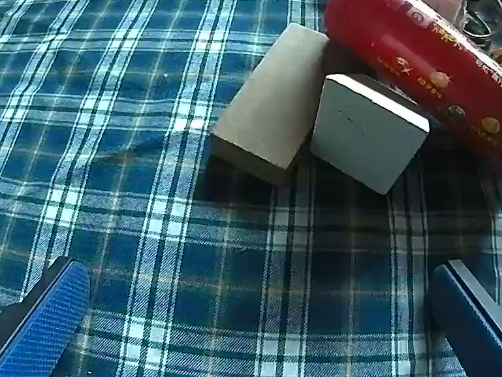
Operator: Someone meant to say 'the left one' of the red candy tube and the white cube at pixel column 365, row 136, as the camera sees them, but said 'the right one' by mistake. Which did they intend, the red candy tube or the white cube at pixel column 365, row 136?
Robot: the white cube
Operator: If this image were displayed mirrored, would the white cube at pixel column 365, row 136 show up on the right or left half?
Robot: left
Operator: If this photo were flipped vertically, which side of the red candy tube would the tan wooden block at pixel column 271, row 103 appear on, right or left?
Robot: left
